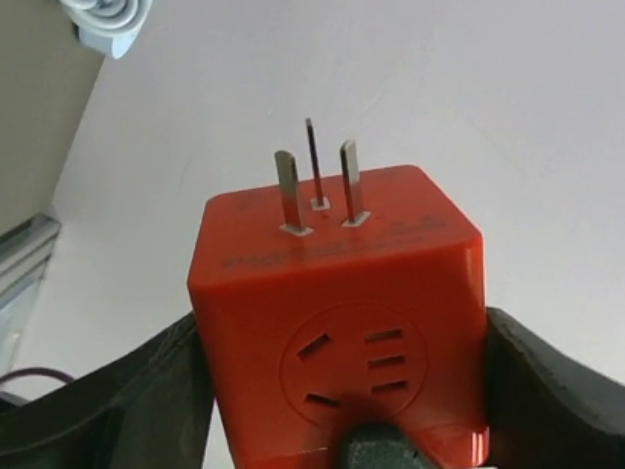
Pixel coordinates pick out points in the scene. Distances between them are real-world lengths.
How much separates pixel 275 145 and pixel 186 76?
11.8cm

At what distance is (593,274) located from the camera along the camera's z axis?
712mm

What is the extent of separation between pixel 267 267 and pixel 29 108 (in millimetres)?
428

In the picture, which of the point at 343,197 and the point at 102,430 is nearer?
the point at 102,430

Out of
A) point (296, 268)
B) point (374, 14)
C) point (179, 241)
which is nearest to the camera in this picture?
point (296, 268)

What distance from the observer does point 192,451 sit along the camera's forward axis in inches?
4.80

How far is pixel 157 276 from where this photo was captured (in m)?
0.72

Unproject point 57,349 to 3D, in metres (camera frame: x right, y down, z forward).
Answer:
(-0.316, 0.143, 0.749)

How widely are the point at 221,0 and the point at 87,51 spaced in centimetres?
15.5

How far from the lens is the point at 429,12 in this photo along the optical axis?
62.1 centimetres

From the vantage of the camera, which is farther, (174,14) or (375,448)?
(174,14)

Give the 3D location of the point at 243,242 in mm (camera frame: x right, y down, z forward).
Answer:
(-15, 2, 127)

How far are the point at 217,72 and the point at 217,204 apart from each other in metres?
0.53

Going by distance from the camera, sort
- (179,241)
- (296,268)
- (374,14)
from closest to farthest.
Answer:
(296,268)
(374,14)
(179,241)

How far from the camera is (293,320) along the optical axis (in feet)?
0.38

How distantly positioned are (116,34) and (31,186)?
7.78 inches

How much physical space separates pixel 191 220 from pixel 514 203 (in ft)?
1.23

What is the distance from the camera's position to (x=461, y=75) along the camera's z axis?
641 millimetres

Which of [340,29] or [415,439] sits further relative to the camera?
[340,29]

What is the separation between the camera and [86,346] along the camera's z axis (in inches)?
29.46

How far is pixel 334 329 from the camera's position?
0.385 ft

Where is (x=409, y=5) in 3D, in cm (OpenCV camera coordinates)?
(10.1, -24.0, 61.9)

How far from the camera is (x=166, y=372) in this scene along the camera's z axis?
0.347 ft
